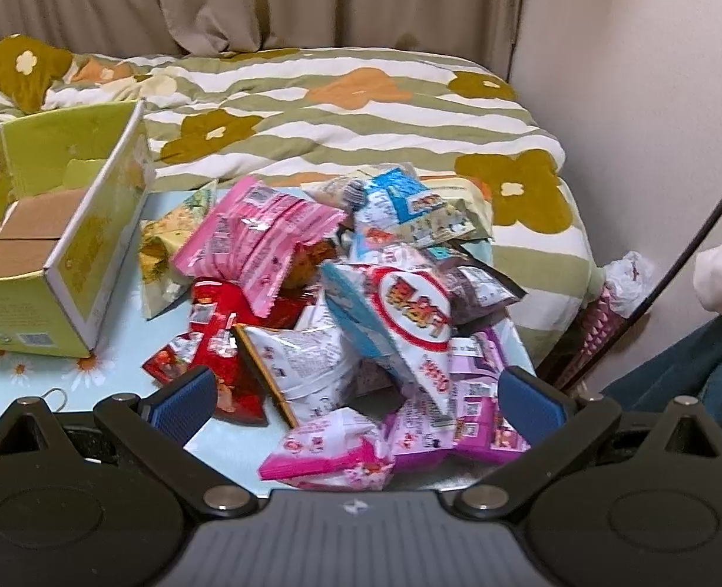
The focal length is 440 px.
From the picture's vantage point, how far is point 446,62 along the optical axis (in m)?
1.301

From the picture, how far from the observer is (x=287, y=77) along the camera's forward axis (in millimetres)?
1126

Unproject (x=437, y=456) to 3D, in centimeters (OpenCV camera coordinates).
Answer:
(5.2, 11.0, 27.9)

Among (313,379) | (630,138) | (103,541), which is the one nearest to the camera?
(103,541)

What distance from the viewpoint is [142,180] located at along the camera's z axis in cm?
48.8

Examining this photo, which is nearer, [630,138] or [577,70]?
[630,138]

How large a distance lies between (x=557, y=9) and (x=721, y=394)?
1.218 meters

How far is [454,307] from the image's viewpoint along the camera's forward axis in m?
0.360

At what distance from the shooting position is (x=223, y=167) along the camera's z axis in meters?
0.849

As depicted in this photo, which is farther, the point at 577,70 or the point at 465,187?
the point at 577,70

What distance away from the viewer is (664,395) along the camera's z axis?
0.365m

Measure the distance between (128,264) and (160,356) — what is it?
0.549 ft

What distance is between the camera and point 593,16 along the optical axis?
857 mm

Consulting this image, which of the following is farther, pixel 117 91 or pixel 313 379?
pixel 117 91

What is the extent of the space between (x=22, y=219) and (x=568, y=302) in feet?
2.984

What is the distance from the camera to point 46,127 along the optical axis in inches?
17.94

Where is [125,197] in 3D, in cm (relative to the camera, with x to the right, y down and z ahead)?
(-26.4, -10.5, 43.1)

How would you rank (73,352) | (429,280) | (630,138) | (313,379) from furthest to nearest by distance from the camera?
(630,138) → (73,352) → (313,379) → (429,280)

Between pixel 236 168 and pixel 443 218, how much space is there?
2.007ft

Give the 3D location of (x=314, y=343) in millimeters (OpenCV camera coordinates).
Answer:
(-33, 36, 313)

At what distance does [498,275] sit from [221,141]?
30.81 inches

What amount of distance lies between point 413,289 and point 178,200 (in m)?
0.397

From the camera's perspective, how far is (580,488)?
5.6cm
